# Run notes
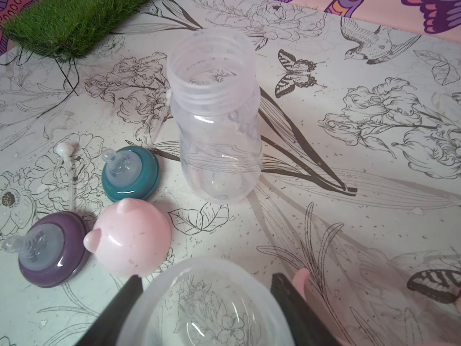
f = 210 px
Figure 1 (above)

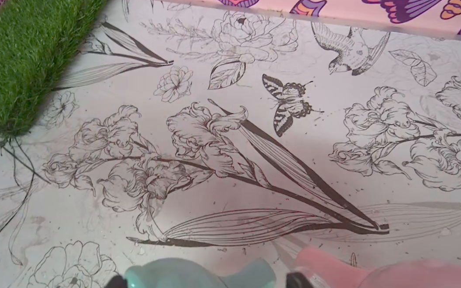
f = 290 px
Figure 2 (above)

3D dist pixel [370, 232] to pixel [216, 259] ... 16.0 cm.
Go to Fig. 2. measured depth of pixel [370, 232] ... 32.0 cm.
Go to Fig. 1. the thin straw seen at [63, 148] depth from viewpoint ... 24.0 cm.
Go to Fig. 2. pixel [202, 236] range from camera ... 32.5 cm.
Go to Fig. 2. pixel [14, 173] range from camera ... 37.3 cm.
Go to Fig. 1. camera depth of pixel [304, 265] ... 19.6 cm.
